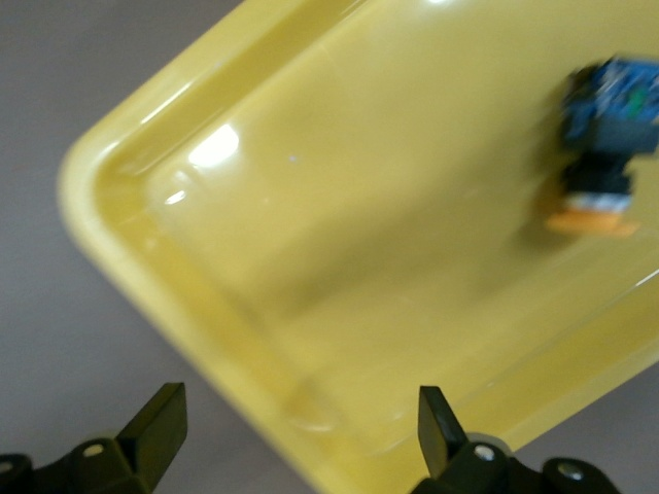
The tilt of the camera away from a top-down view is 14 degrees.
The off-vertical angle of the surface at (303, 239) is 89 degrees.
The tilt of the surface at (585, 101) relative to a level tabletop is 78 degrees.
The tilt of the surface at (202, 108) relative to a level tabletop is 67 degrees.
